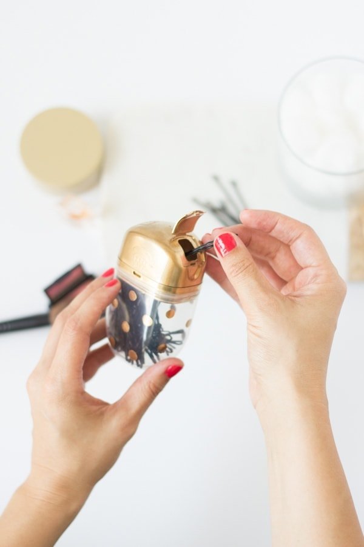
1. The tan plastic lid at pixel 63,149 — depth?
0.663 m
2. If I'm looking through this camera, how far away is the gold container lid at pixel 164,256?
0.481 m
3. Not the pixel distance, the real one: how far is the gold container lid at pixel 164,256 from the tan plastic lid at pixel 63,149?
0.223 m
